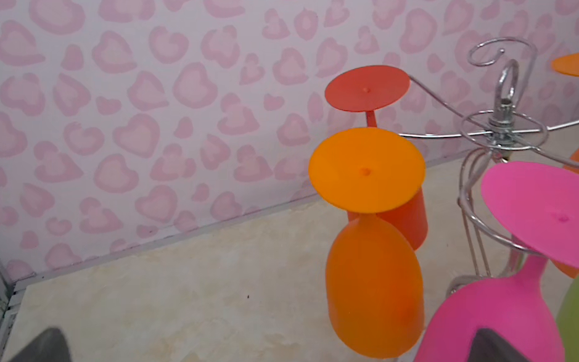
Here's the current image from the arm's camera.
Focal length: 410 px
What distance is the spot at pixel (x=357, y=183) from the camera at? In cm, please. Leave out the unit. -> 28
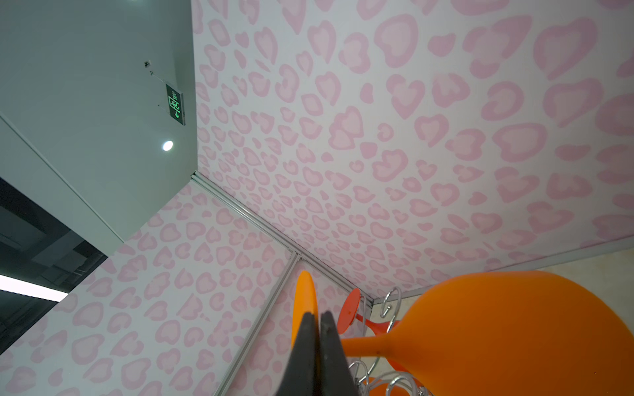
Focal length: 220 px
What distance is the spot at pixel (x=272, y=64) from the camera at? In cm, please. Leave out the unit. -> 51
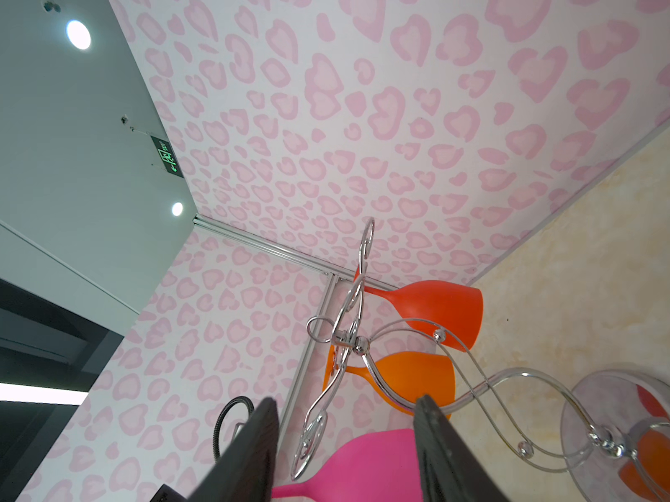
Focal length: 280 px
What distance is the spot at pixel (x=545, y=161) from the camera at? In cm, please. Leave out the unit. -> 49
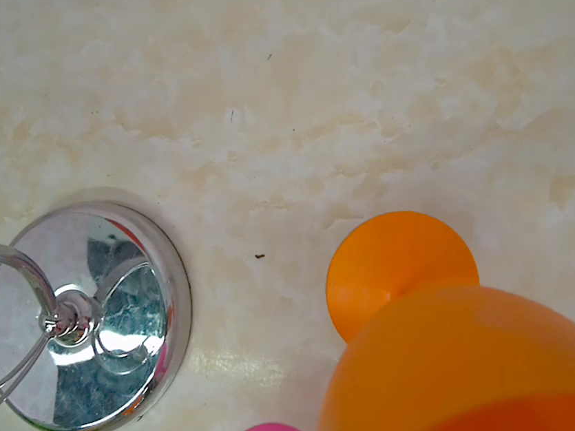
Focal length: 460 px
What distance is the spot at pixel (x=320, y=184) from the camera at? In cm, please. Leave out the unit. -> 31
